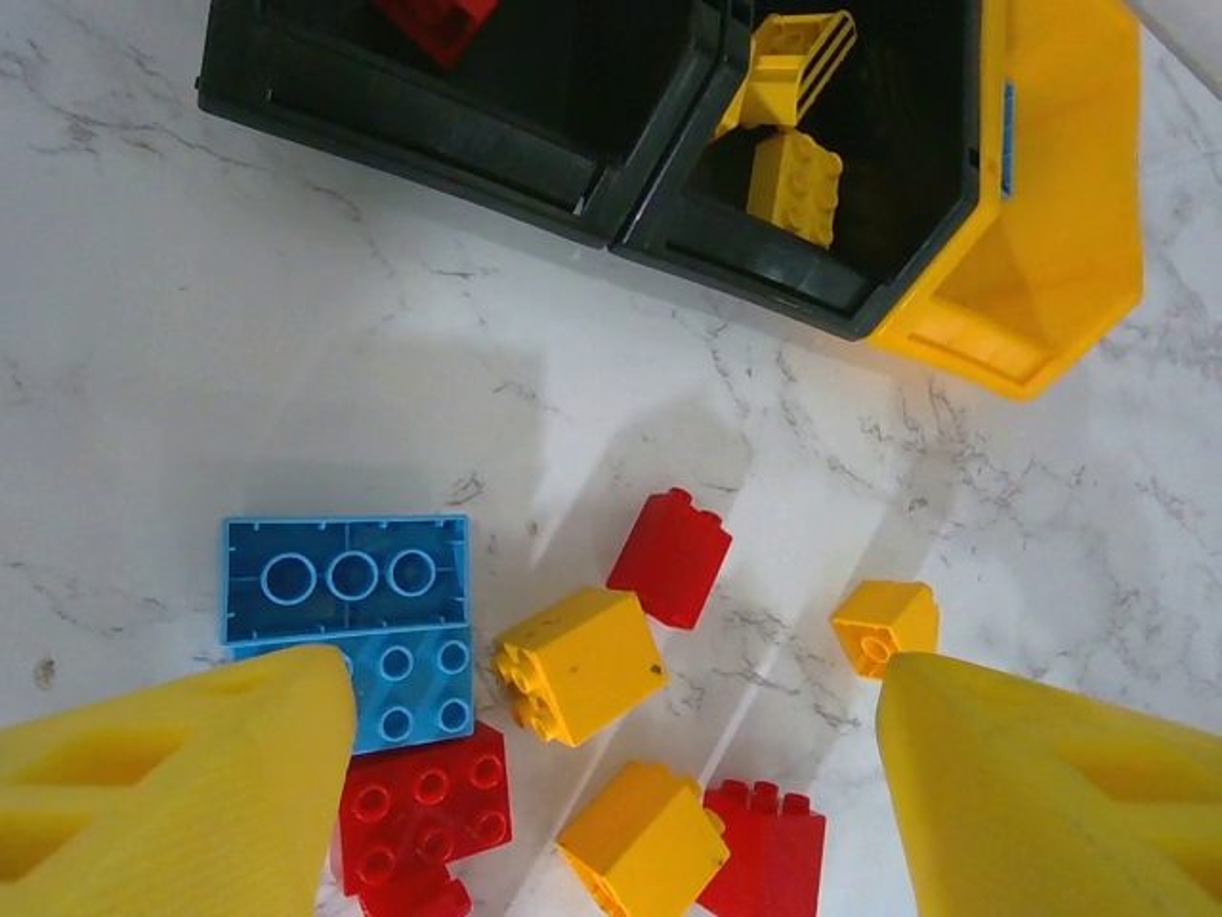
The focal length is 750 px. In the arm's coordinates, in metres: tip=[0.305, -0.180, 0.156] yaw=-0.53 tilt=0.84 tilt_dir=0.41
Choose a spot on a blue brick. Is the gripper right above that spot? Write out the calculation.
Blue brick: pixel (298, 577)
Where the gripper would land: (358, 612)
Gap right in the picture ~ -0.016 m
Gap up in the picture ~ 0.009 m
Picture right, in the arm's axes = (cos(yaw), sin(yaw)) = (cos(-0.53), sin(-0.53)) = (0.863, -0.506)
Picture up, in the arm's axes = (-sin(yaw), cos(yaw)) = (0.506, 0.863)
Move = gap right * picture right + gap up * picture up = -0.016 * (0.863, -0.506) + 0.009 * (0.506, 0.863) = (-0.009, 0.016) m
New position = tip + move = (0.305, -0.180) + (-0.009, 0.016) = (0.296, -0.164) m
Distance to move = sqrt((-0.009)**2 + 0.016**2) = 0.018 m
Lined up (within 0.02 m)? 0.018 < 0.02, so yes
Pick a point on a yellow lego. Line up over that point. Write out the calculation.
Yellow lego: pixel (579, 663)
Where the gripper would land: (358, 612)
Gap right in the picture ~ 0.061 m
Gap up in the picture ~ -0.017 m
Picture right, in the arm's axes = (cos(yaw), sin(yaw)) = (cos(-0.53), sin(-0.53)) = (0.863, -0.506)
Picture up, in the arm's axes = (-sin(yaw), cos(yaw)) = (0.506, 0.863)
Move = gap right * picture right + gap up * picture up = 0.061 * (0.863, -0.506) + (-0.017) * (0.506, 0.863) = (0.044, -0.046) m
New position = tip + move = (0.305, -0.180) + (0.044, -0.046) = (0.349, -0.226) m
Distance to move = sqrt(0.044**2 + (-0.046)**2) = 0.064 m
Lined up already (within 0.02 m)? 0.064 >= 0.02, so no
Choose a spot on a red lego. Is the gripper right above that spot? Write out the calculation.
Red lego: pixel (673, 554)
Where the gripper would land: (358, 612)
Gap right in the picture ~ 0.107 m
Gap up in the picture ~ 0.016 m
Picture right, in the arm's axes = (cos(yaw), sin(yaw)) = (cos(-0.53), sin(-0.53)) = (0.863, -0.506)
Picture up, in the arm's axes = (-sin(yaw), cos(yaw)) = (0.506, 0.863)
Move = gap right * picture right + gap up * picture up = 0.107 * (0.863, -0.506) + 0.016 * (0.506, 0.863) = (0.100, -0.040) m
New position = tip + move = (0.305, -0.180) + (0.100, -0.040) = (0.405, -0.220) m
Distance to move = sqrt(0.100**2 + (-0.040)**2) = 0.108 m
Lined up (within 0.02 m)? 0.108 >= 0.02, so no
